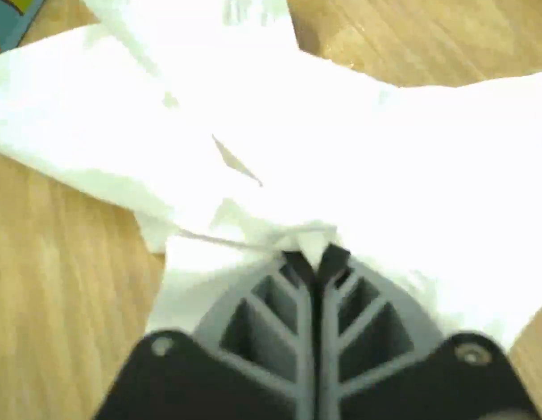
Q1. Given the spot at pixel 422,43 and the spot at pixel 386,273, return the one farther from the camera.
A1. The spot at pixel 422,43

Q2. Let me know whether the tissue at 307,133 is farther from the camera than 7 cm. (yes/no)
A2. Yes

Q3. Please report the distance between the lens and the spot at pixel 184,379.
A3. 7.3 cm

Q4. Which one is deeper in the image, the spot at pixel 428,366 or the spot at pixel 51,232?
A4. The spot at pixel 51,232

Q5. Give me the depth of the spot at pixel 395,409.
A5. 6.3 cm

